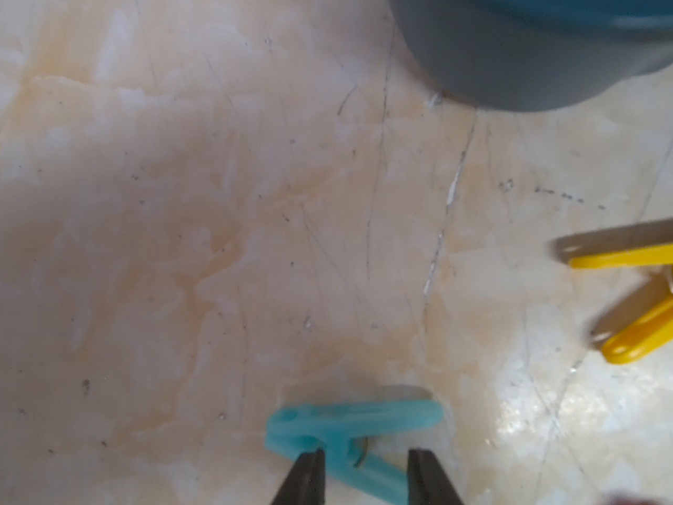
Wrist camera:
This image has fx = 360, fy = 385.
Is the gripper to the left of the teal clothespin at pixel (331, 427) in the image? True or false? False.
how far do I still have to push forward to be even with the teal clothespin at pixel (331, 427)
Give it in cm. About 1.7 cm.
